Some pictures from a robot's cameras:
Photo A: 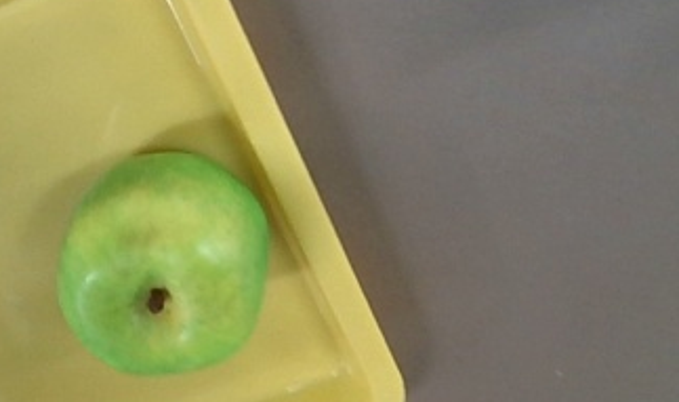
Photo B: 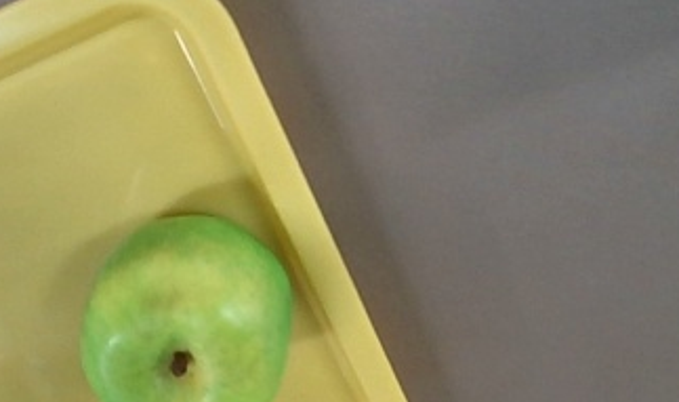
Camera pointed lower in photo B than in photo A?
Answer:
no
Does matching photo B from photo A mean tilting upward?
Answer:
yes
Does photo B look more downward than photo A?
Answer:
no
